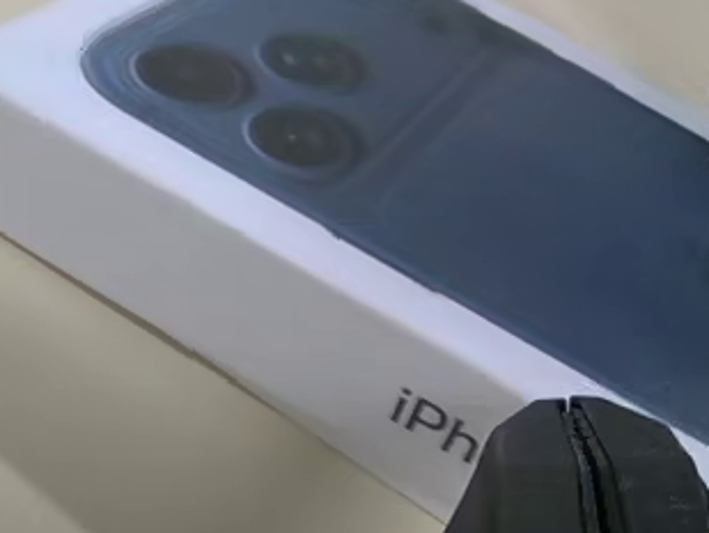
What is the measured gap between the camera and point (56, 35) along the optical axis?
138 millimetres

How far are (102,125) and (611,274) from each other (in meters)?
0.072

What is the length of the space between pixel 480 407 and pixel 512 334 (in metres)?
0.010

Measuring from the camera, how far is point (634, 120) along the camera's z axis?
16.4 cm

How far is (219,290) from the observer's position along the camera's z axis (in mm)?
127

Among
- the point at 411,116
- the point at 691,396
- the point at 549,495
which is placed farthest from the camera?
the point at 411,116

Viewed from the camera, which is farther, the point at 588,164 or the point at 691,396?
the point at 588,164

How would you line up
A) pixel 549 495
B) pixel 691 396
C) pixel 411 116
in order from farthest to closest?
pixel 411 116 → pixel 691 396 → pixel 549 495

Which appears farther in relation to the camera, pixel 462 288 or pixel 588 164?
pixel 588 164

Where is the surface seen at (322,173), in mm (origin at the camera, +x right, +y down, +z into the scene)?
(-4, -13, 129)

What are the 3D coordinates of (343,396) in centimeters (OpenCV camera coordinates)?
(-0.1, 1.8, 12.7)

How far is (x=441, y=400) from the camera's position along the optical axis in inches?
4.57

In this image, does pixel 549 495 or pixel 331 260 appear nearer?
pixel 549 495

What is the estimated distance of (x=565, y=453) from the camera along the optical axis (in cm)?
7.9

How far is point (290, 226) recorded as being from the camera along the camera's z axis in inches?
4.81

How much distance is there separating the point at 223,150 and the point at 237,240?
0.015 metres

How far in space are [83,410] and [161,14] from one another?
0.199 feet

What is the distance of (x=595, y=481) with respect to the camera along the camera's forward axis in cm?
7.4

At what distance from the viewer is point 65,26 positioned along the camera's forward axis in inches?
5.49

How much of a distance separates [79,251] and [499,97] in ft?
0.237

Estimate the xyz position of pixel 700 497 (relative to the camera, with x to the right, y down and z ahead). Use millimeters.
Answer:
(28, 19, 70)

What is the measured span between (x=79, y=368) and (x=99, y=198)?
2.4 centimetres

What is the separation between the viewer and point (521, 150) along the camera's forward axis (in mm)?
147
